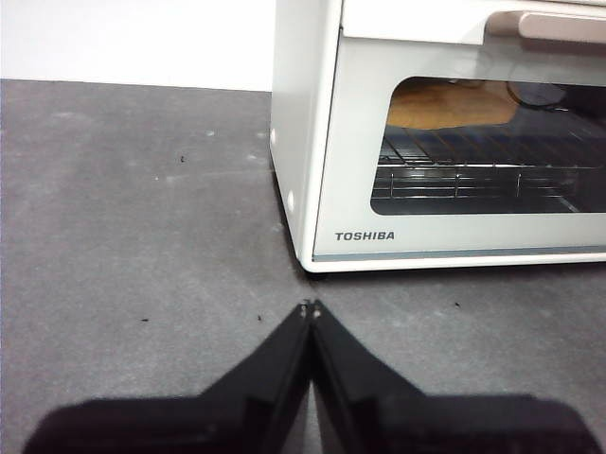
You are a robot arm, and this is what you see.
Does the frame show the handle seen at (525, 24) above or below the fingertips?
In the frame, the handle seen at (525, 24) is above the fingertips.

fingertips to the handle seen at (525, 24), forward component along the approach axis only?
110 mm more.

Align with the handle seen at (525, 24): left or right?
Looks like right.

